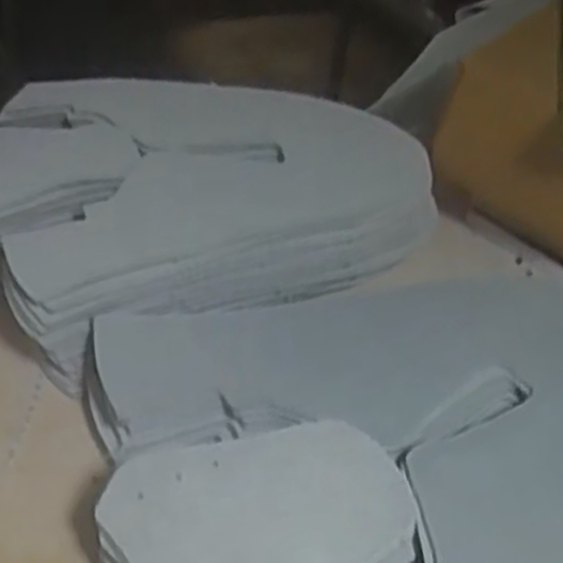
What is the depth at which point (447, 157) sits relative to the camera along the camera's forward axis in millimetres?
521

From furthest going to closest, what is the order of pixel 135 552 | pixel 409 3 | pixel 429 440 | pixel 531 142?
pixel 409 3 → pixel 531 142 → pixel 429 440 → pixel 135 552

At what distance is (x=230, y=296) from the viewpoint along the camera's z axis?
427 mm

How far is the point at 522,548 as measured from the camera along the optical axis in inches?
13.44

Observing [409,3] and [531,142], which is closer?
[531,142]

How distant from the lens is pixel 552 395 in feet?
1.357

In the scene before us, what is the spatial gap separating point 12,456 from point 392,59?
4.915ft

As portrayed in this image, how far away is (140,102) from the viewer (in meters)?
0.526

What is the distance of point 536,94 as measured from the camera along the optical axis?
1.585 ft

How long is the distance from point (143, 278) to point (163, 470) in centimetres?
10.9

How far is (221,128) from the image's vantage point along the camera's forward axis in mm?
515

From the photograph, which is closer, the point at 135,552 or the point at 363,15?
the point at 135,552

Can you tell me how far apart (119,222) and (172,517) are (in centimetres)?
16.4

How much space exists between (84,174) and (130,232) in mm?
59

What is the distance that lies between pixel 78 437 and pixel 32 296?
6.8 cm

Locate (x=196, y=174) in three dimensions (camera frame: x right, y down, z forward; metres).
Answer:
(-0.048, -0.059, 0.469)

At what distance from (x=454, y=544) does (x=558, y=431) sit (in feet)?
0.297

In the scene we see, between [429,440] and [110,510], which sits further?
[429,440]

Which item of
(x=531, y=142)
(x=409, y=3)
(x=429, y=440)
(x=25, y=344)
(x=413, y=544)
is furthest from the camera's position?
(x=409, y=3)

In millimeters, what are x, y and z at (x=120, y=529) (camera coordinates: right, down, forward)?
(-60, 92, 308)

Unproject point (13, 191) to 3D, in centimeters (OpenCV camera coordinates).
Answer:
(-14.1, -4.7, 43.7)

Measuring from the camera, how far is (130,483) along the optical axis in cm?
32.2

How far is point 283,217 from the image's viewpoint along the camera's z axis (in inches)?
17.78
